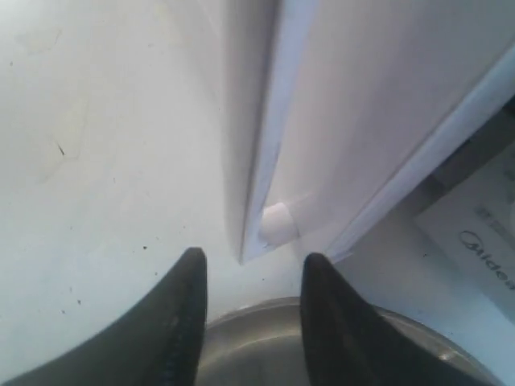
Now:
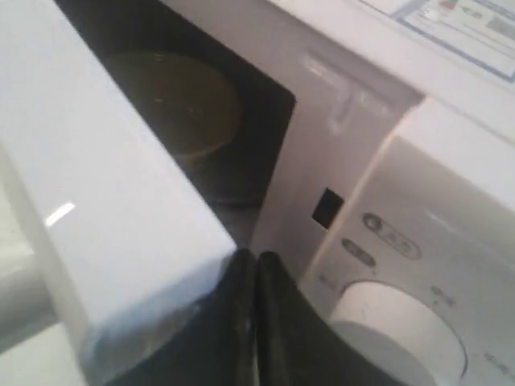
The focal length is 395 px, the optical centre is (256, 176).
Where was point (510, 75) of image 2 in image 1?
out of view
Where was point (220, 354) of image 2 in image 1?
on the gripper
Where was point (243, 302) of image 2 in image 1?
on the gripper
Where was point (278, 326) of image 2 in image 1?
on the gripper
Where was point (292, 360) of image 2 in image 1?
on the gripper
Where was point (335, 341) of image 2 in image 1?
on the gripper
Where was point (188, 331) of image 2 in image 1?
on the gripper
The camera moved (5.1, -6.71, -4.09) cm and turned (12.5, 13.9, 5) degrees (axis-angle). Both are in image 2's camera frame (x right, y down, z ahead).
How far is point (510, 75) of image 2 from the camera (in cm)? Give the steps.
Match in image 1: out of view, so can't triangulate
Depth ≈ 14.6 cm
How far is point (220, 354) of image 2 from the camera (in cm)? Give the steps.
Match in image 1: it moves with the camera, so can't triangulate
Depth ≈ 6.7 cm
